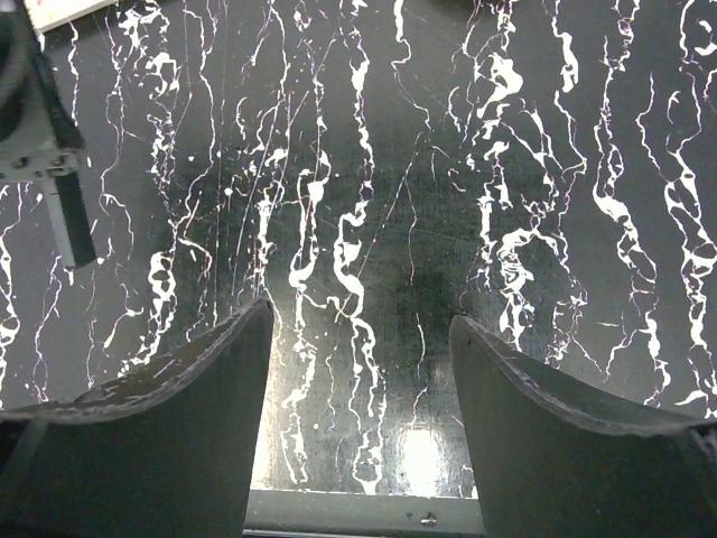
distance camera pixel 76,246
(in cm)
About 32 centimeters
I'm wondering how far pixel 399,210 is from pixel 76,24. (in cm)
About 37 centimeters
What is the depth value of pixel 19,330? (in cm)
About 41 centimeters
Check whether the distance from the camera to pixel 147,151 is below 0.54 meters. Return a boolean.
True
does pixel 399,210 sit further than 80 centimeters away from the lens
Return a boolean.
False
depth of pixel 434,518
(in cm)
About 35 centimeters
